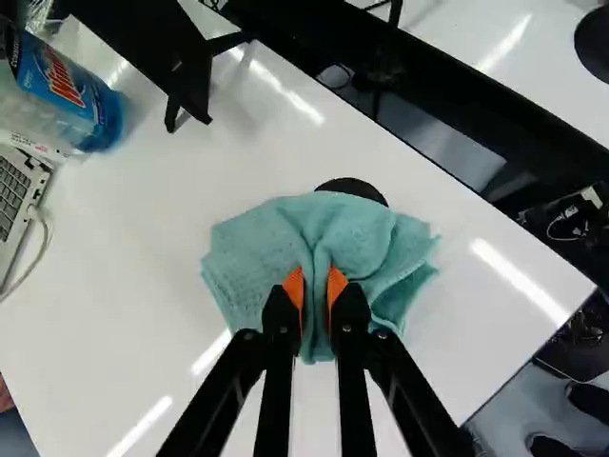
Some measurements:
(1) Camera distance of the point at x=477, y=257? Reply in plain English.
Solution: Around 18.9 centimetres.
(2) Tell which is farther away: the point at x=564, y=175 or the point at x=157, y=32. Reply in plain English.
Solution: It's the point at x=564, y=175.
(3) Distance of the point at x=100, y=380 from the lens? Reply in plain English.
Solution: It's 25.8 centimetres away.
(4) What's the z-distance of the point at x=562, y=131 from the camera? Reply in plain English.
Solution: The point at x=562, y=131 sits about 18.2 centimetres away.
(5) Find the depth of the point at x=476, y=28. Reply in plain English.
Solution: Around 20.3 centimetres.
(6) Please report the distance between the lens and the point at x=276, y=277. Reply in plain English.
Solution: Maybe 18.8 centimetres.
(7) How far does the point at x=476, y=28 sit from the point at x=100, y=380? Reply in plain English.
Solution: ~54.4 centimetres
